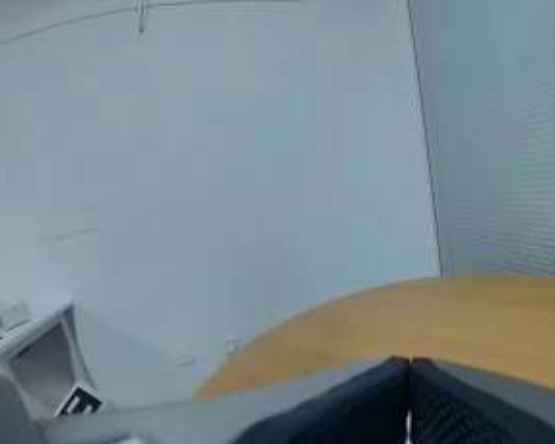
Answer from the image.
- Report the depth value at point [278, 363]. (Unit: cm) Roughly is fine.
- 62 cm
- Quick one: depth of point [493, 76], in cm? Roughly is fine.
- 76 cm
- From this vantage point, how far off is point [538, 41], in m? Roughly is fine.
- 0.54 m
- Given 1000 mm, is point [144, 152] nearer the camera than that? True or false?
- false
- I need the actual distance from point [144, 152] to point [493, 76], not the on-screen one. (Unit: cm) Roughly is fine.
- 159 cm
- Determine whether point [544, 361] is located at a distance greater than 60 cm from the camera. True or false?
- false
